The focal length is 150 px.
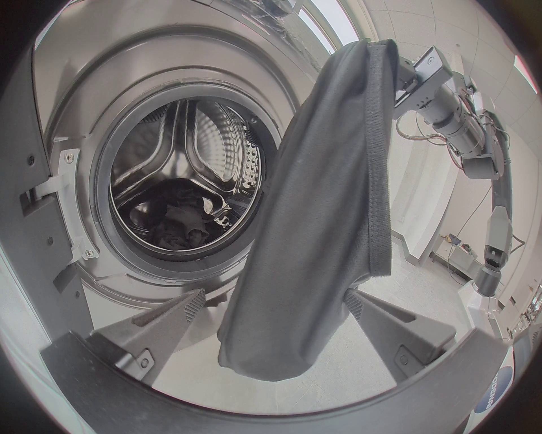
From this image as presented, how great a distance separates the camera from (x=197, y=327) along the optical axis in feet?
0.98

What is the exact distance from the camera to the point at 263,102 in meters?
0.19

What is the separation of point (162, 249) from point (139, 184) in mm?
231

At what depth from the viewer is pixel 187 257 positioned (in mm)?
274

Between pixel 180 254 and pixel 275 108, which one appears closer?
pixel 275 108

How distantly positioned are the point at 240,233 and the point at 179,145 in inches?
12.02

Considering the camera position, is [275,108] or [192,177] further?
[192,177]

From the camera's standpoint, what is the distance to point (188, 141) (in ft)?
1.19

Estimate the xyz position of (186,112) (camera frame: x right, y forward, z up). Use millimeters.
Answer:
(-239, 324, 294)

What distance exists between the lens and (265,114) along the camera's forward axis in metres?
0.20

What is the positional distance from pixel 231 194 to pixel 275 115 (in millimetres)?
404

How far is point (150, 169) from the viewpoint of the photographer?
1.054ft

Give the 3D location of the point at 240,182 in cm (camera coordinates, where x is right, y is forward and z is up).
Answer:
(-11.9, 56.3, 13.3)

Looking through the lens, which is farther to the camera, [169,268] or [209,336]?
[209,336]

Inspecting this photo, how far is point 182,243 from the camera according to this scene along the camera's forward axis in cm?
29.2

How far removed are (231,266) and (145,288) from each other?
0.557ft

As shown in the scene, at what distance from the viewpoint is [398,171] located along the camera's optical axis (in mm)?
1619
